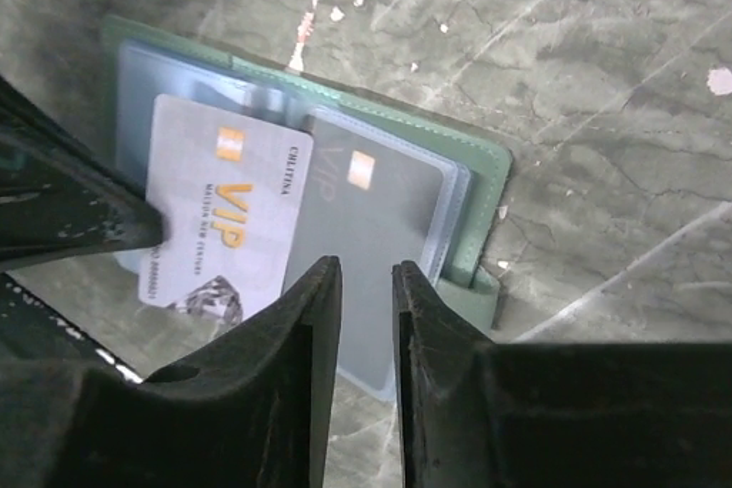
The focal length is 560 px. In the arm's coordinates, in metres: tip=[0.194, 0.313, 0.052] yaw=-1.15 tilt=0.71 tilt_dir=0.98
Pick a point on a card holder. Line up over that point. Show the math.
Card holder: at (467, 286)
Where the gripper would land: (414, 233)
Error right in the image ≈ 0.015 m
Error up in the image ≈ -0.020 m
Image right, in the arm's axes = (cos(yaw), sin(yaw)) = (cos(-1.15), sin(-1.15)) = (0.408, -0.913)
Image up, in the arm's axes = (-sin(yaw), cos(yaw)) = (0.913, 0.408)
Move = error right × image right + error up × image up = 0.015 × (0.408, -0.913) + (-0.020) × (0.913, 0.408) = (-0.012, -0.022) m
New position = tip + move = (0.194, 0.313) + (-0.012, -0.022) = (0.182, 0.291) m
Distance to move = √((-0.012)² + (-0.022)²) = 0.025 m
Already lined up (within 0.02 m)? 0.025 ≥ 0.02, so no
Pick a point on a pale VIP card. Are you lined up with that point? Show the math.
Pale VIP card: at (226, 170)
Where the gripper would land: (414, 233)
Error right in the image ≈ -0.067 m
Error up in the image ≈ 0.014 m
Image right, in the arm's axes = (cos(yaw), sin(yaw)) = (cos(-1.15), sin(-1.15)) = (0.408, -0.913)
Image up, in the arm's axes = (-sin(yaw), cos(yaw)) = (0.913, 0.408)
Move = error right × image right + error up × image up = -0.067 × (0.408, -0.913) + 0.014 × (0.913, 0.408) = (-0.015, 0.067) m
New position = tip + move = (0.194, 0.313) + (-0.015, 0.067) = (0.179, 0.380) m
Distance to move = √((-0.015)² + 0.067²) = 0.069 m
Lined up (within 0.02 m)? 0.069 ≥ 0.02, so no
